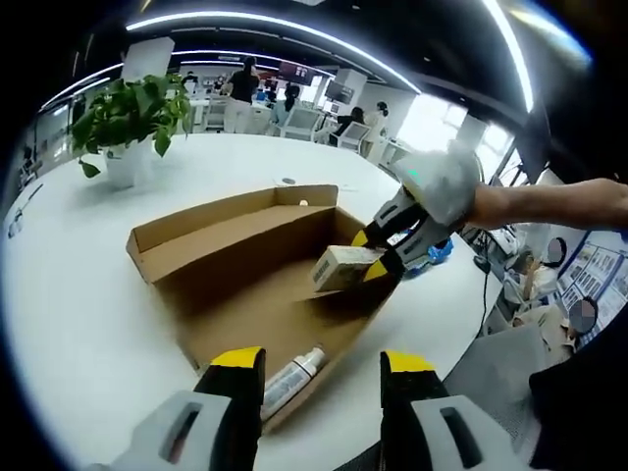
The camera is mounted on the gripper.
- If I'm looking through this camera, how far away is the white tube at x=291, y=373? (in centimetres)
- about 18.1 centimetres
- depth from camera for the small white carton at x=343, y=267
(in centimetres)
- about 23.0 centimetres
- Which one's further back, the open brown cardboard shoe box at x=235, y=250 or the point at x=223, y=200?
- the point at x=223, y=200
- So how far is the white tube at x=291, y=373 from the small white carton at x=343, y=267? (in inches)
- about 5.0 inches
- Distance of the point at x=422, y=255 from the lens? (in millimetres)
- about 214 millimetres
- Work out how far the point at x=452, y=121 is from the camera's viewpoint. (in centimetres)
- about 320.0 centimetres
